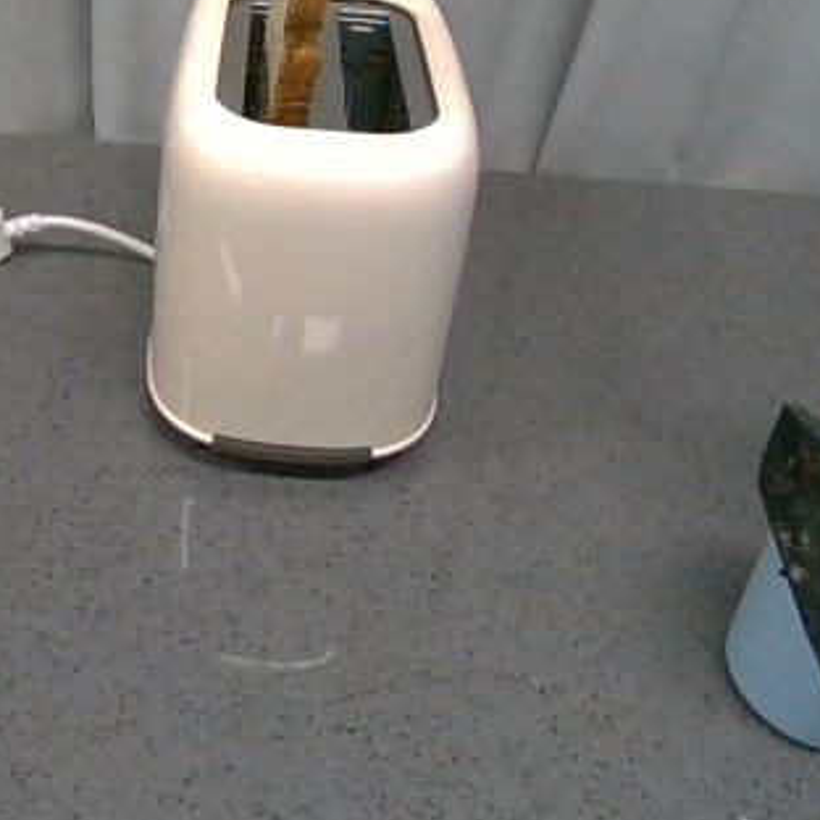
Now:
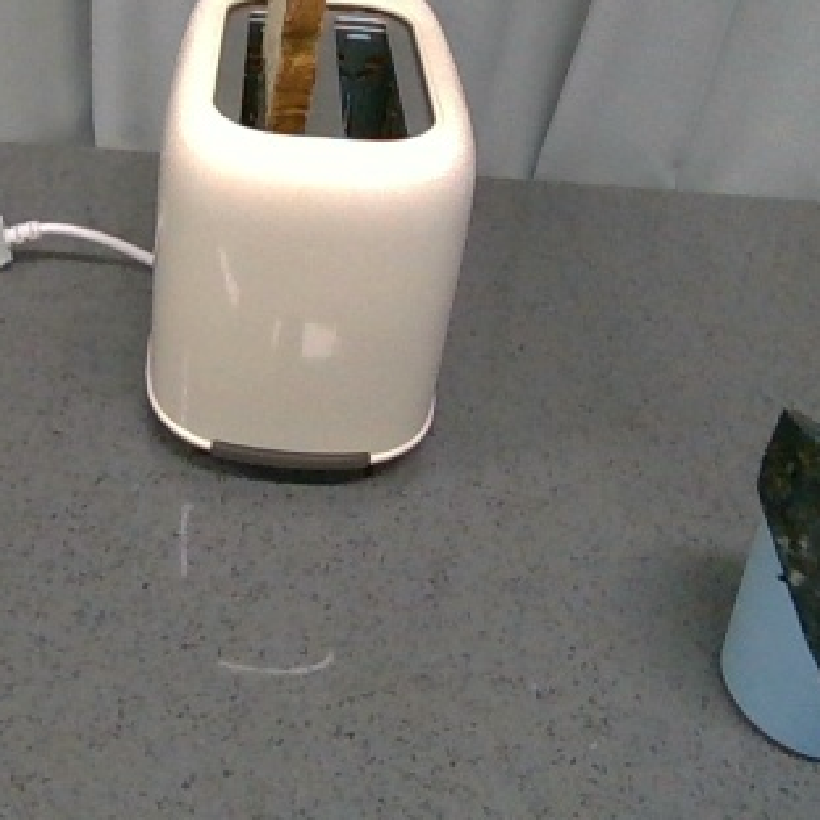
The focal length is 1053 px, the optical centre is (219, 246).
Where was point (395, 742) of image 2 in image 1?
[397, 738]
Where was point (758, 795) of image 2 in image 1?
[761, 791]
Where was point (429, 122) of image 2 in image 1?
[433, 114]
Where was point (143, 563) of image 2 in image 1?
[144, 558]
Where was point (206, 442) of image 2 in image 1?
[207, 437]
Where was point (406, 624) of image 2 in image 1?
[408, 619]
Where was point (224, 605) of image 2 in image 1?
[226, 600]
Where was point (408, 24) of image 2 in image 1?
[412, 17]
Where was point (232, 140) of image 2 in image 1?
[234, 133]
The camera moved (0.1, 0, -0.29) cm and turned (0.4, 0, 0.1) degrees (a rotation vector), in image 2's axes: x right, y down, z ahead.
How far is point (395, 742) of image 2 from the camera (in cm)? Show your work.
Match in image 1: (397, 738)
Lens distortion: small
Corrected for the turn = (397, 738) rotated by (-0.4, 0, -0.1) degrees = (398, 747)
Disparity in y = 747 - 742 = 5 px, too small to triangulate
Estimated depth ≈ 37.2 cm
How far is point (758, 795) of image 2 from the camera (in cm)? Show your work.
Match in image 1: (761, 791)
Lens distortion: small
Corrected for the turn = (761, 791) rotated by (-0.4, 0, -0.1) degrees = (764, 799)
Disparity in x = 764 - 758 = 6 px, too small to triangulate
Estimated depth ≈ 36.2 cm
